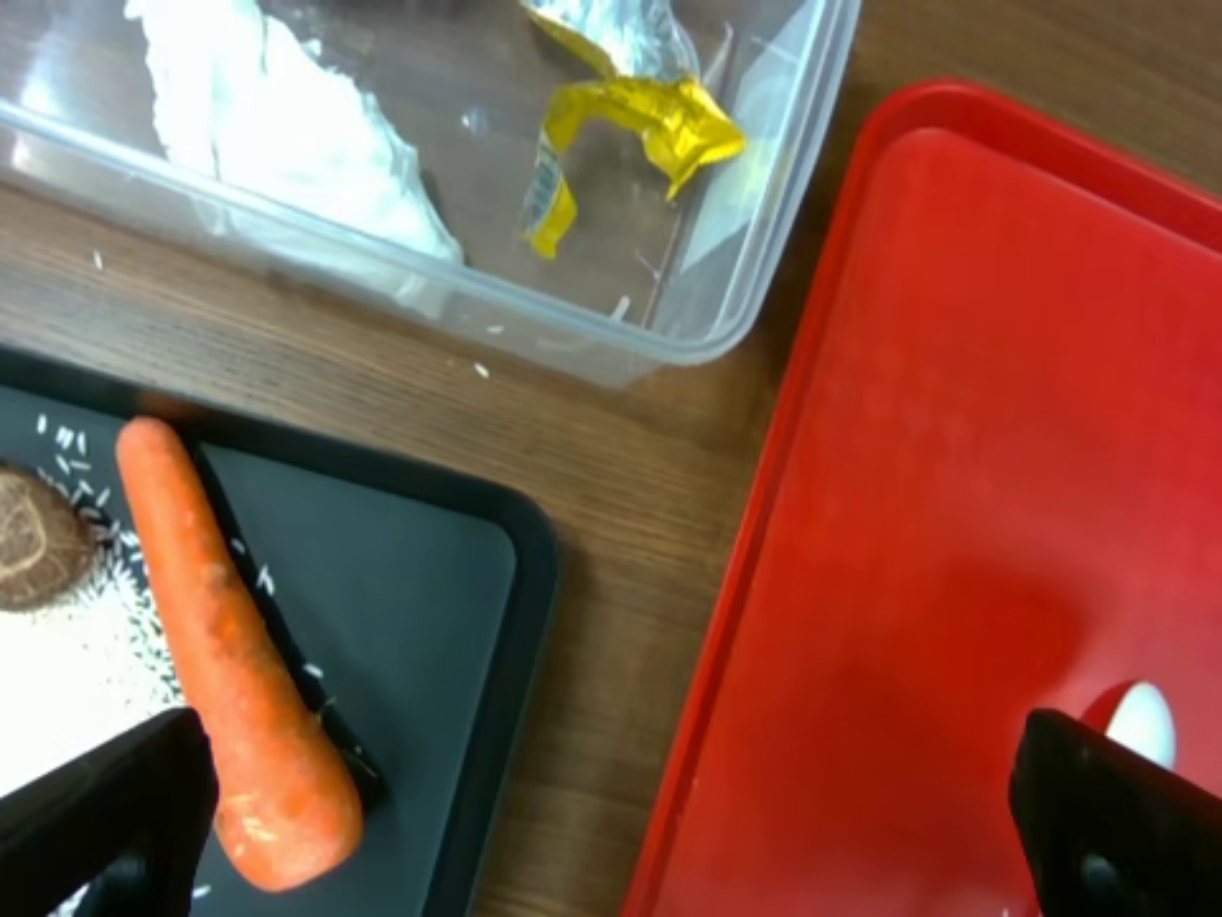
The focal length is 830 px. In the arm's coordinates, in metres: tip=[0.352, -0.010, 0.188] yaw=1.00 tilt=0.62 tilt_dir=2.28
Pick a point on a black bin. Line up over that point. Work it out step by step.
Black bin: at (441, 612)
Going straight down, the gripper lands at: (504, 632)
Error right in the image: about -0.021 m
Error up in the image: about 0.007 m
Image right, in the arm's axes = (cos(yaw), sin(yaw)) = (cos(1.00), sin(1.00)) = (0.540, 0.841)
Image up, in the arm's axes = (-sin(yaw), cos(yaw)) = (-0.841, 0.540)
Move = error right * image right + error up * image up = -0.021 * (0.540, 0.841) + 0.007 * (-0.841, 0.540) = (-0.017, -0.014) m
New position = tip + move = (0.352, -0.010) + (-0.017, -0.014) = (0.335, -0.024) m
Length of the move = sqrt((-0.017)^2 + (-0.014)^2) = 0.022 m
Lined up before the move (within 0.02 m)? 0.022 >= 0.02, so no
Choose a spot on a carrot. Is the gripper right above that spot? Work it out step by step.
Carrot: at (240, 689)
Going straight down, the gripper lands at: (504, 632)
Error right in the image: about -0.078 m
Error up in the image: about -0.014 m
Image right, in the arm's axes = (cos(yaw), sin(yaw)) = (cos(1.00), sin(1.00)) = (0.540, 0.841)
Image up, in the arm's axes = (-sin(yaw), cos(yaw)) = (-0.841, 0.540)
Move = error right * image right + error up * image up = -0.078 * (0.540, 0.841) + (-0.014) * (-0.841, 0.540) = (-0.030, -0.073) m
New position = tip + move = (0.352, -0.010) + (-0.030, -0.073) = (0.322, -0.083) m
Length of the move = sqrt((-0.030)^2 + (-0.073)^2) = 0.079 m
Lined up (within 0.02 m)? 0.079 >= 0.02, so no
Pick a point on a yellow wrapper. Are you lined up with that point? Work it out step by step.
Yellow wrapper: at (675, 126)
Going straight down, the gripper lands at: (504, 632)
Error right in the image: about 0.051 m
Error up in the image: about 0.172 m
Image right, in the arm's axes = (cos(yaw), sin(yaw)) = (cos(1.00), sin(1.00)) = (0.540, 0.841)
Image up, in the arm's axes = (-sin(yaw), cos(yaw)) = (-0.841, 0.540)
Move = error right * image right + error up * image up = 0.051 * (0.540, 0.841) + 0.172 * (-0.841, 0.540) = (-0.117, 0.136) m
New position = tip + move = (0.352, -0.010) + (-0.117, 0.136) = (0.235, 0.126) m
Length of the move = sqrt((-0.117)^2 + 0.136^2) = 0.179 m
Lined up (within 0.02 m)? 0.179 >= 0.02, so no
